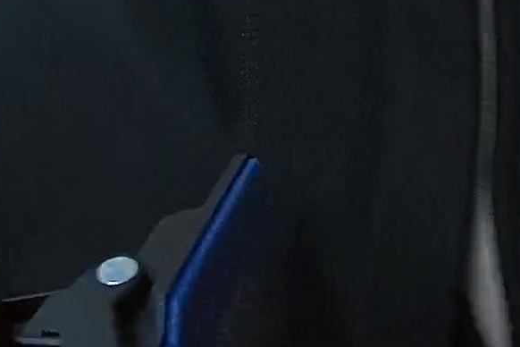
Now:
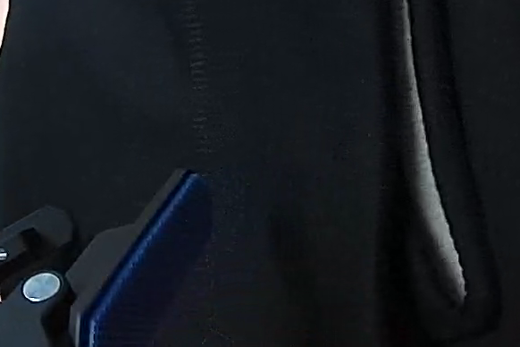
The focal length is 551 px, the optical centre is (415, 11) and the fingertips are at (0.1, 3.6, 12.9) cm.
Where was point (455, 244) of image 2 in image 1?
[509, 320]
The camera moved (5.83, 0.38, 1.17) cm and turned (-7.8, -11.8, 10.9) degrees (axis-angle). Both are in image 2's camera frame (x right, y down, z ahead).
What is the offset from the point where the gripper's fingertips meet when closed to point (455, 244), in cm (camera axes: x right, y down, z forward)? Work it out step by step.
In image 1: (509, 320)
Lens distortion: too large to triangulate
Depth by eye ≈ 13.6 cm
Right of the camera ≈ 1.1 cm
Down from the camera ≈ 6.1 cm
Offset = (right, down, depth) - fingertips = (1.1, 6.1, 13.6) - (0.1, 3.6, 12.9) = (1.0, 2.5, 0.7) cm
Between the fingers? no
